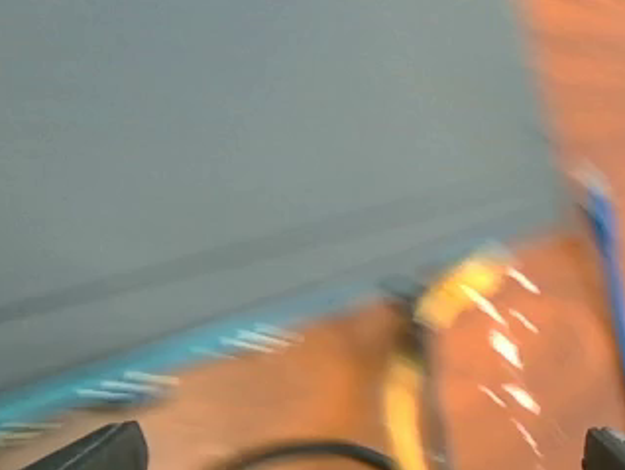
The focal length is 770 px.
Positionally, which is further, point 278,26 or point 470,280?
point 470,280

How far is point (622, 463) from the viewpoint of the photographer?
11.7 centimetres

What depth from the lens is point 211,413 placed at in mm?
229

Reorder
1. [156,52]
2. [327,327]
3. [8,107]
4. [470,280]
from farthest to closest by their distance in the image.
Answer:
1. [470,280]
2. [327,327]
3. [156,52]
4. [8,107]

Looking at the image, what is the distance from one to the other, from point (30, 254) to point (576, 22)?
1.121ft

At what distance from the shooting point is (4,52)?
0.165 m

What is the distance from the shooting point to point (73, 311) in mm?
164

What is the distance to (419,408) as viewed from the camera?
286 mm

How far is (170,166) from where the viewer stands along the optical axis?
185 mm

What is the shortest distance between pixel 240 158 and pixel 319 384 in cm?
9.3

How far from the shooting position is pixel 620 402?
38.4 cm

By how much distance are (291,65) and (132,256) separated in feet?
0.237

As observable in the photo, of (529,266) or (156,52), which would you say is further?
(529,266)

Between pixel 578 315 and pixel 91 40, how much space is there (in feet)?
0.905

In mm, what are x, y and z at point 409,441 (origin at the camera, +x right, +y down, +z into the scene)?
(36, 77, 279)

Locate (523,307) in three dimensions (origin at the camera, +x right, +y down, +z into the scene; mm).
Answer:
(96, 33, 340)

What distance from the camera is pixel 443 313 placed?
0.303 meters

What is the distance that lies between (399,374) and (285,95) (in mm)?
120

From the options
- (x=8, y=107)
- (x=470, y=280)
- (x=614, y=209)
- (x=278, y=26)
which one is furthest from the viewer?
(x=614, y=209)

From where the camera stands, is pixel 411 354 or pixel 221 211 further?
pixel 411 354

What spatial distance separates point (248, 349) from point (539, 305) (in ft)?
0.542

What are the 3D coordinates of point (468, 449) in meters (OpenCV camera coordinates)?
(0.064, 0.087, 0.301)

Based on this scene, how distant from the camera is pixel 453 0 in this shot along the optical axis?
0.266 meters
